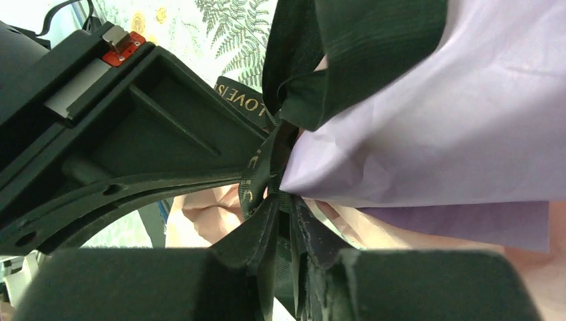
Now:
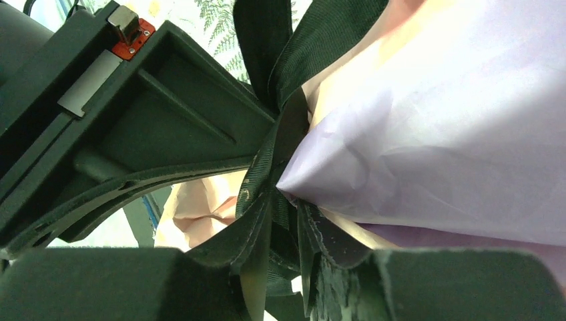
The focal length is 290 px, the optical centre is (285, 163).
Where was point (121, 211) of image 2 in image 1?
[136, 213]
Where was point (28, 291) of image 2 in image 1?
on the gripper
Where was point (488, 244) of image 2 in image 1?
[465, 218]
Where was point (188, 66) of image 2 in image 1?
moved
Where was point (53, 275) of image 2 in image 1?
on the gripper
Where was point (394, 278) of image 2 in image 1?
on the gripper
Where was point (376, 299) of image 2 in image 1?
on the gripper
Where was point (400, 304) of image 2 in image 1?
on the gripper
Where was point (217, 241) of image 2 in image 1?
on the gripper
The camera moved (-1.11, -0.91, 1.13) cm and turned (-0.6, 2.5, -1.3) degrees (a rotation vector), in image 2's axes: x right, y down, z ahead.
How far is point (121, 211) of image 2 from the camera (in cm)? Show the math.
In image 1: (136, 213)
Lens distortion: small
With the camera's turn undone = (136, 213) rotated by (0.6, -2.5, 1.3) degrees = (119, 207)
Shift in y = 207 − 211 = -4 px, too small to triangulate
Depth by eye ≈ 39.0 cm
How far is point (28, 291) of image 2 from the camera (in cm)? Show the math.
In image 1: it moves with the camera, so can't triangulate
Depth by eye ≈ 3.1 cm
